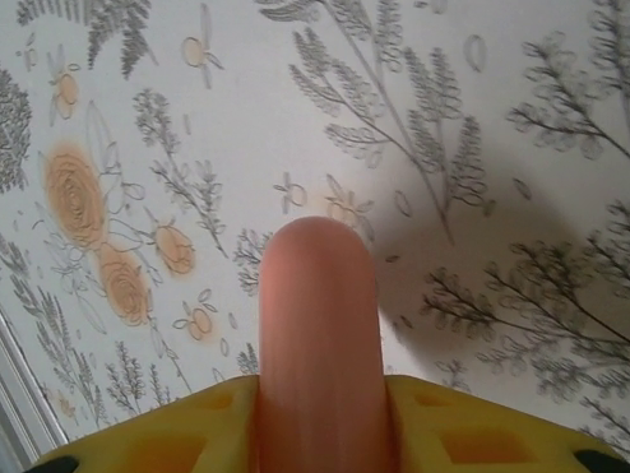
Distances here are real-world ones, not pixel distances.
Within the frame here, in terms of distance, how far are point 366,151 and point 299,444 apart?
68mm

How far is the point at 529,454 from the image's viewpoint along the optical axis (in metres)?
0.066

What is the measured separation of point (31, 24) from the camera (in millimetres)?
182

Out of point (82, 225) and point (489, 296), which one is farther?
point (82, 225)

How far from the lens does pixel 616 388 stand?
0.338 feet

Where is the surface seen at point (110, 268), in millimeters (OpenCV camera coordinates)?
(-80, 12, 195)

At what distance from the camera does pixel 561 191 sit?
9.8 centimetres

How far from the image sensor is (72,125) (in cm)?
18.4

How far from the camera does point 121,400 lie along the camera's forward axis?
0.218 meters

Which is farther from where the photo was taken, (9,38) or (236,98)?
(9,38)

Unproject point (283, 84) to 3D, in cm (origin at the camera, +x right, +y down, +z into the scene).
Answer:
(-0.8, -3.9, 12.7)

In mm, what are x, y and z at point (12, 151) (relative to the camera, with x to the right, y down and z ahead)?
(-132, -37, 214)

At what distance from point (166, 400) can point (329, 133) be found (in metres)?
0.133

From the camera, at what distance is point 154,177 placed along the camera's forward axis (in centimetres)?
16.6

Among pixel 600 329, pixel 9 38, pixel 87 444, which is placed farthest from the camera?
pixel 9 38

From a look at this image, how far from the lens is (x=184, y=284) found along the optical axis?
0.172 meters

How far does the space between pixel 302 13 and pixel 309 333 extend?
0.079 meters

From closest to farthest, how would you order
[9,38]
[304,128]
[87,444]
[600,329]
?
[87,444] < [600,329] < [304,128] < [9,38]

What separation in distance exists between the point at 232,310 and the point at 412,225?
7.1cm

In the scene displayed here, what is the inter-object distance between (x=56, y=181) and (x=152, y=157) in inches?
2.48

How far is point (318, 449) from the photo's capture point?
7.7cm

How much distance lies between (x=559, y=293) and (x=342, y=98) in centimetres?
6.5

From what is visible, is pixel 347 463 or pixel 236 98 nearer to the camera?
pixel 347 463
